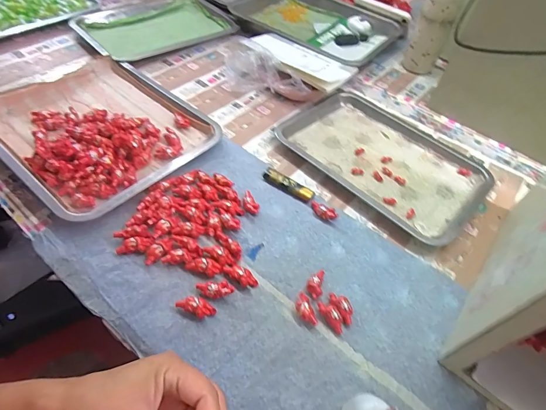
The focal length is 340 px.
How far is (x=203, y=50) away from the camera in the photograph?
0.726m

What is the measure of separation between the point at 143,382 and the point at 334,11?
91.2 cm

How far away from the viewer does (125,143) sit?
47.7 cm

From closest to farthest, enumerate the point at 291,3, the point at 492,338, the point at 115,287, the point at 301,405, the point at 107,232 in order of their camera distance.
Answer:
the point at 492,338 < the point at 301,405 < the point at 115,287 < the point at 107,232 < the point at 291,3

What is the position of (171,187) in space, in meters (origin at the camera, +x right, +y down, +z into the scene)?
(-0.141, -0.025, 0.477)

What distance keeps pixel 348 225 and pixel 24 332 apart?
499 mm

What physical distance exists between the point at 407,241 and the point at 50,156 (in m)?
0.493

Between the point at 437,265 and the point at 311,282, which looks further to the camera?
the point at 437,265

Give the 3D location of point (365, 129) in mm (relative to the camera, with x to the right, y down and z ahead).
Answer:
(166, -135, 616)

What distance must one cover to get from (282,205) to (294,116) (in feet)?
0.639

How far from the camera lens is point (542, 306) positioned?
25.1 centimetres

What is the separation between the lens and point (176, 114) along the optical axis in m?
0.570

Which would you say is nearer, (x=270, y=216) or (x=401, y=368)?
(x=401, y=368)

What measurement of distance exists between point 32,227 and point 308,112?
0.448 metres

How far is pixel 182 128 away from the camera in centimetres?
55.9

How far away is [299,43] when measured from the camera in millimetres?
713

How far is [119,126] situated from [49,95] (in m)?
0.159

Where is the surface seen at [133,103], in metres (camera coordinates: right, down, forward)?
(-0.244, -0.178, 0.601)

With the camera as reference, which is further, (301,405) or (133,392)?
(301,405)

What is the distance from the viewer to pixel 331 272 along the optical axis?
425 mm

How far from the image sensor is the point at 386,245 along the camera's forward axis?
0.460 m

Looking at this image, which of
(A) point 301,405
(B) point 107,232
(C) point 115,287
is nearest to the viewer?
(A) point 301,405

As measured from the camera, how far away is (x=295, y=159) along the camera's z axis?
0.545 m
